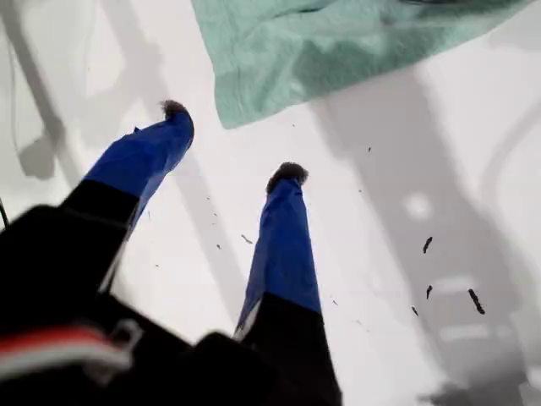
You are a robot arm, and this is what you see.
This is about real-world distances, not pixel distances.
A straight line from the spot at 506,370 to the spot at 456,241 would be 90 millimetres long.
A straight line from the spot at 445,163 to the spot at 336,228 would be 85 millimetres long.
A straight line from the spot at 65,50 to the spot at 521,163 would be 373 millimetres long.
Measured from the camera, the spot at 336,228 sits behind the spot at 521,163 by 69 millimetres.
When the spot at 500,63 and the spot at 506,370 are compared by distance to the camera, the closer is the spot at 500,63.
